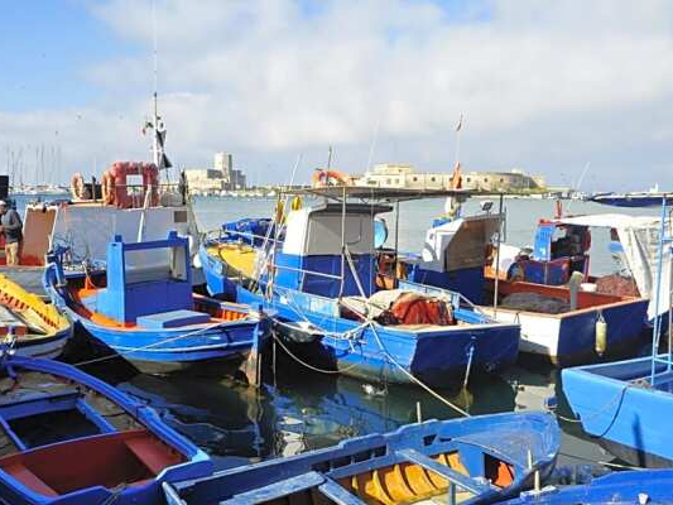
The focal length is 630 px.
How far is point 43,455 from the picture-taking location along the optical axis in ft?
21.6

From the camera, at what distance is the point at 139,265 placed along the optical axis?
40.8 ft

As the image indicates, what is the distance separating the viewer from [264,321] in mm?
11441

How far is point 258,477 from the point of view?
5.72 metres

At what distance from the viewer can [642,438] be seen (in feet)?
25.4

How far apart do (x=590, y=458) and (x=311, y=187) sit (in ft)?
23.4

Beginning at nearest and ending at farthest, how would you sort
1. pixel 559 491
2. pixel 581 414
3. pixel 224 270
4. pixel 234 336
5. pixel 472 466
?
pixel 559 491
pixel 472 466
pixel 581 414
pixel 234 336
pixel 224 270

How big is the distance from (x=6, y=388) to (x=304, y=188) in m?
6.41

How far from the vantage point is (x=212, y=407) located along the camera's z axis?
11.0 metres

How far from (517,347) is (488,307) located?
2.39 meters

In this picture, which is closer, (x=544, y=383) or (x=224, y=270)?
(x=544, y=383)

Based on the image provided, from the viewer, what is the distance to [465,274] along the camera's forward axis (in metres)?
16.3

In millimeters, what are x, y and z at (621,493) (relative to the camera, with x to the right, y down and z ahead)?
(2706, 2281, 5961)

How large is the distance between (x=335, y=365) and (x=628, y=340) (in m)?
7.35

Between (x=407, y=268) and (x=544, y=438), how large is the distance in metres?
9.71

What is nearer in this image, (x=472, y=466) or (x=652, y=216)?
(x=472, y=466)

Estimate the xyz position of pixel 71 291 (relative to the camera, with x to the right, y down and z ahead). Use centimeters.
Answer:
(-601, 87, 1448)

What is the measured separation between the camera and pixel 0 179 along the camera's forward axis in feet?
71.1

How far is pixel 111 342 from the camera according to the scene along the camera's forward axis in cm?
1177

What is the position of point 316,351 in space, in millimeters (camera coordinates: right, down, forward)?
(-393, 1933, 12377)

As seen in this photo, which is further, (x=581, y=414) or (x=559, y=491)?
(x=581, y=414)

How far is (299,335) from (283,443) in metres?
2.86

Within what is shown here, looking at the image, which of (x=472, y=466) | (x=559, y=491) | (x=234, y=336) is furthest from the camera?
(x=234, y=336)
